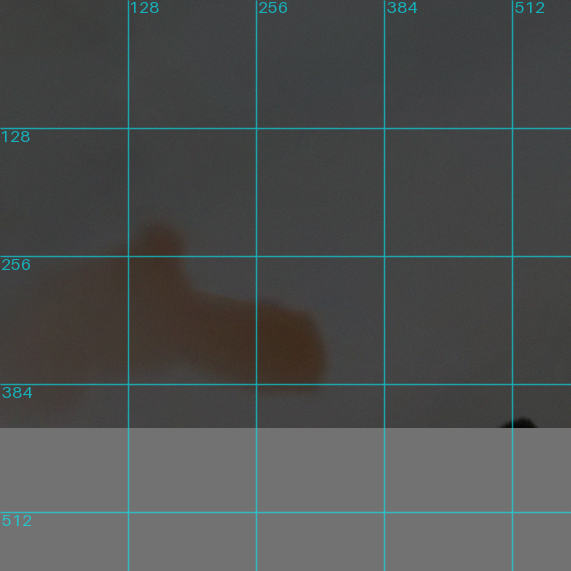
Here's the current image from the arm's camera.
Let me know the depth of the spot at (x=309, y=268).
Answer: 11.1 inches
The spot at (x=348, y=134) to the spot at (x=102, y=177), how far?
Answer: 2.8 inches
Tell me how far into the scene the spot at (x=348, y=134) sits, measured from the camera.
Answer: 12.1 inches
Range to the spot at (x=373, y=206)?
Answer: 11.6 inches
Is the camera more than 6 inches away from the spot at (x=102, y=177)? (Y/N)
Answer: Y
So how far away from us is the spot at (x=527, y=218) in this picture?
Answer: 11.7 inches
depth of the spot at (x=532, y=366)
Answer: 10.7 inches
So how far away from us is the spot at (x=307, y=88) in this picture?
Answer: 12.4 inches
